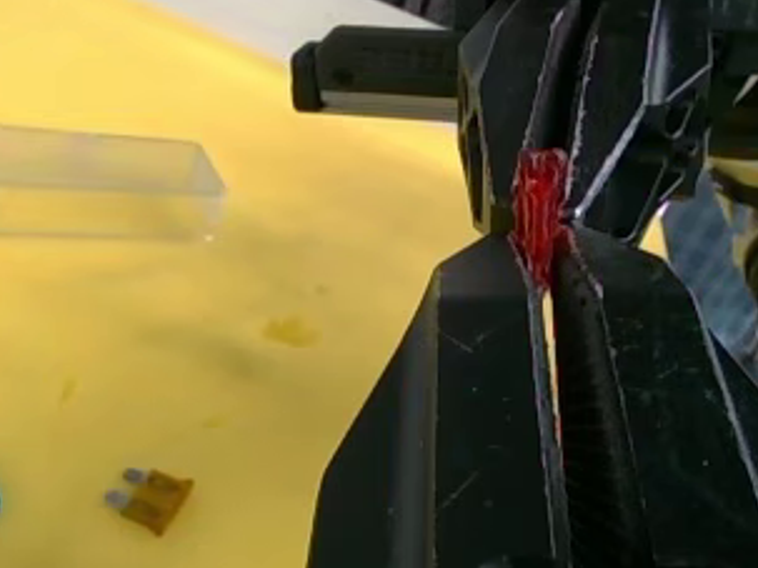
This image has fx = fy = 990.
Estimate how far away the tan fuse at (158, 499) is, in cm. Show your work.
Physical span ≈ 1.8 cm
Edges: (124, 481), (179, 511)
Apparent span = sqrt((179 - 124)^2 + (511 - 481)^2) = 63 px
Distance from the camera = focal length * physical span / apparent span = 990 * 1.8 / 63 = 28.3 cm
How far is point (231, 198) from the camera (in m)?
0.413
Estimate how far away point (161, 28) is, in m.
0.554
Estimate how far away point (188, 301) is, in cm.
34.6
